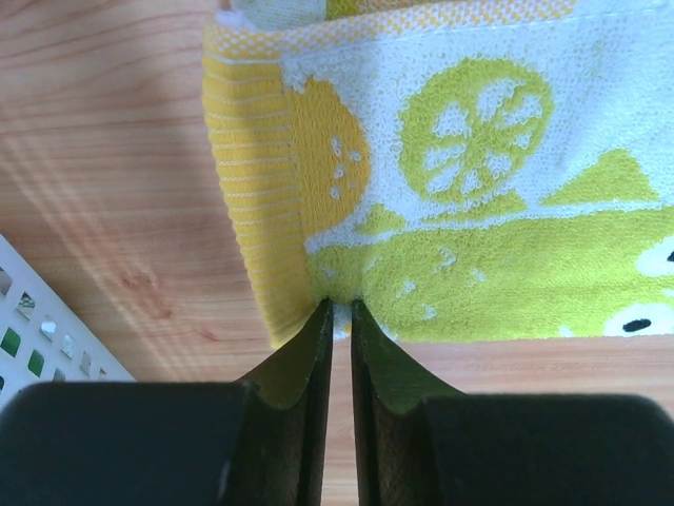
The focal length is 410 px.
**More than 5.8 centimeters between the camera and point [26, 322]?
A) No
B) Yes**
B

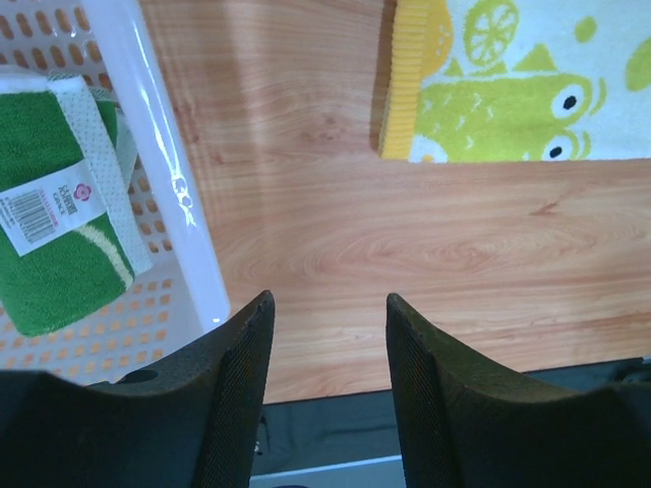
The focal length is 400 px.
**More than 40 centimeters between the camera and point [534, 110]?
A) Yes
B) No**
B

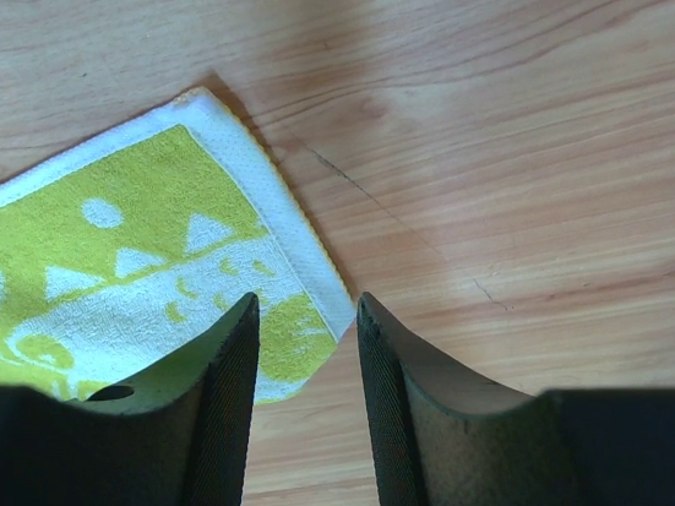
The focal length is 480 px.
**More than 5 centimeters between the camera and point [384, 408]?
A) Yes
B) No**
A

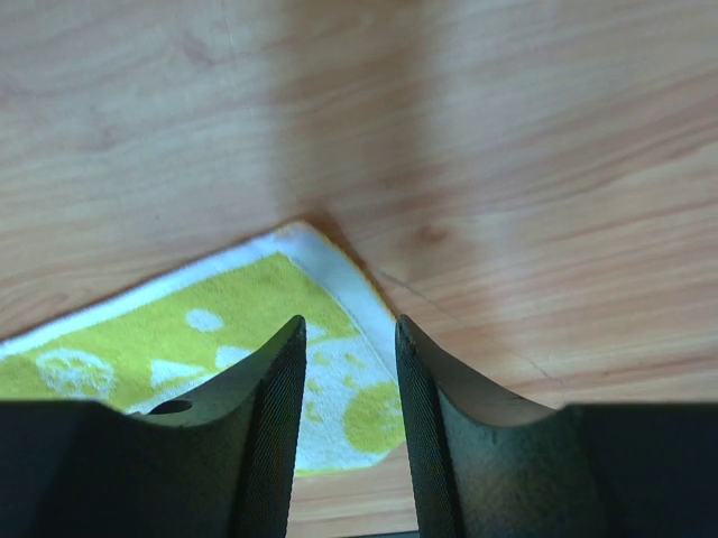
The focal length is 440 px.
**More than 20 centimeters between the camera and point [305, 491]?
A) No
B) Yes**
B

